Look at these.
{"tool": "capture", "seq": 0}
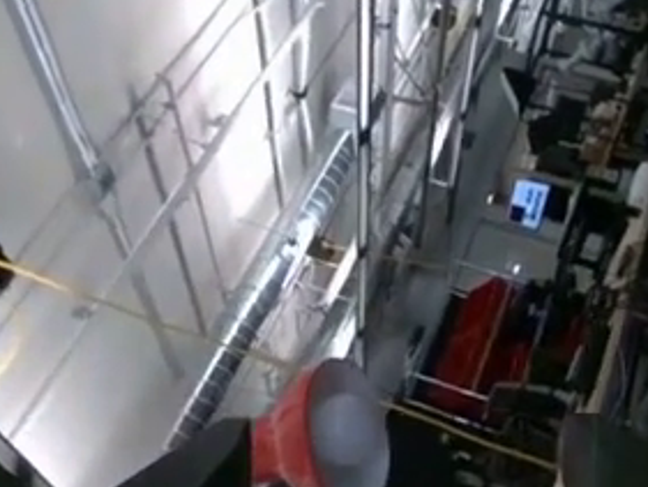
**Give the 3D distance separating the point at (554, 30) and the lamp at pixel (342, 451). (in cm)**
Roughly 487 centimeters

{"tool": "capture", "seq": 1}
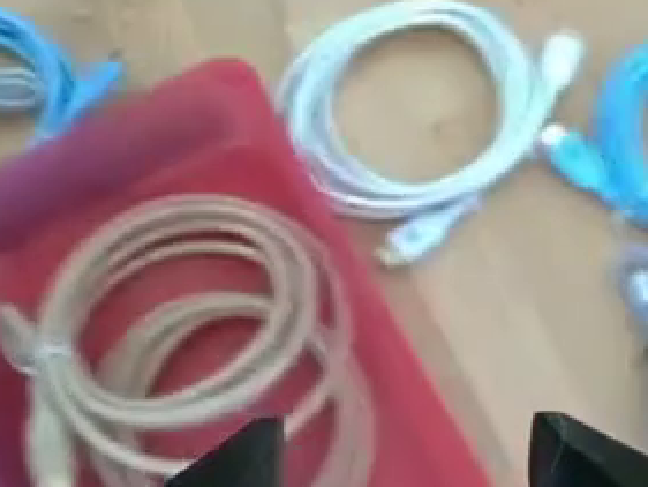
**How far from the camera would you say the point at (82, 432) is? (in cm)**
Roughly 34 centimeters

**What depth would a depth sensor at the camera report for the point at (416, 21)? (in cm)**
Roughly 44 centimeters

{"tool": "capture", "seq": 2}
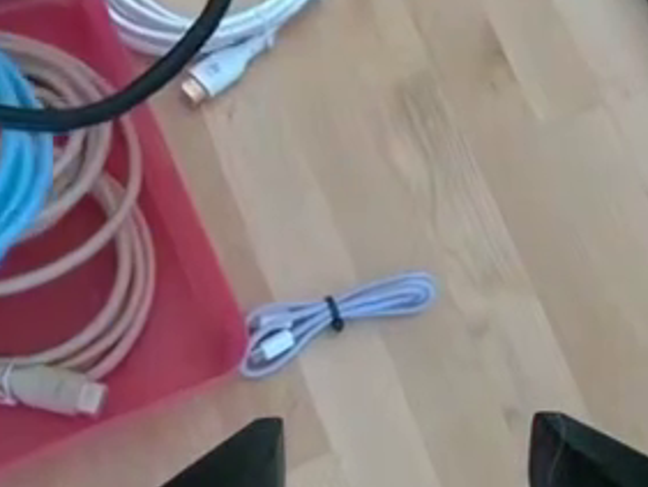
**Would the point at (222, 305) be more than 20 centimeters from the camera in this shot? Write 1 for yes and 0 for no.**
1

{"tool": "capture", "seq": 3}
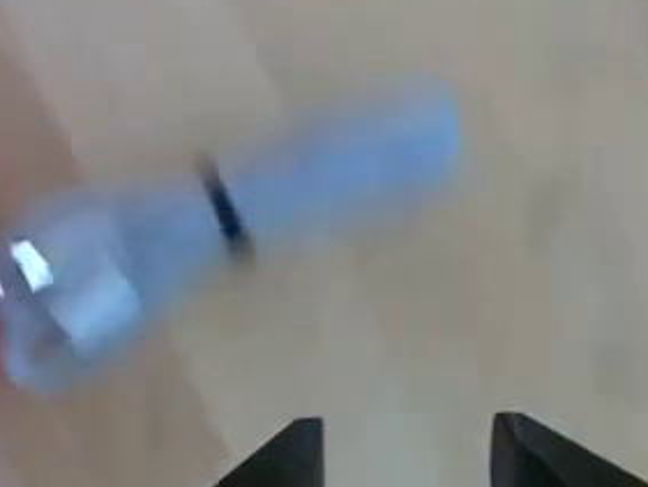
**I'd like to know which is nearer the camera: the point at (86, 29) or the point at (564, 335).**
The point at (86, 29)

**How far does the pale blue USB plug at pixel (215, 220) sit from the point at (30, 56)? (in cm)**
Roughly 5 centimeters

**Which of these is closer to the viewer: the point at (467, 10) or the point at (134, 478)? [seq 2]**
The point at (134, 478)

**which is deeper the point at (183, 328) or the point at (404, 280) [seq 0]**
The point at (404, 280)

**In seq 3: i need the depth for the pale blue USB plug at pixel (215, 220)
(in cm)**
Roughly 18 centimeters

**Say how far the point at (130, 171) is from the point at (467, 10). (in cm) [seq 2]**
Roughly 23 centimeters

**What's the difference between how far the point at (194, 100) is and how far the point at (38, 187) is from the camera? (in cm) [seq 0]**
Roughly 79 centimeters

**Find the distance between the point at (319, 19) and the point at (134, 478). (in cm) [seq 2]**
Roughly 28 centimeters

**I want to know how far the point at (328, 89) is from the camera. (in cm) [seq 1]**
Roughly 44 centimeters

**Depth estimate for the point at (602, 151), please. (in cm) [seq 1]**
Roughly 41 centimeters

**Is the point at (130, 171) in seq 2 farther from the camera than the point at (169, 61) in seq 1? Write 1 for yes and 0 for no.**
0

